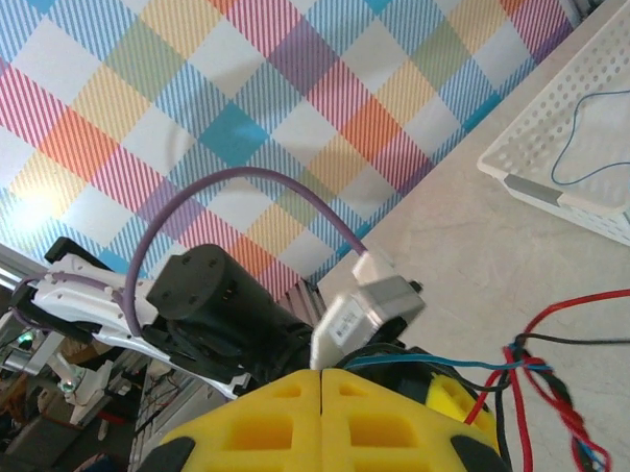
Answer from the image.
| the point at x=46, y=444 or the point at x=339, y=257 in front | the point at x=339, y=257 |
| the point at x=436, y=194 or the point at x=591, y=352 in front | the point at x=591, y=352 |
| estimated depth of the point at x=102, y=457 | 1.359 meters |
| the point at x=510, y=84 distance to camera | 0.776 meters |
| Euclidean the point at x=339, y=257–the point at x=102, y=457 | 1.153 meters |
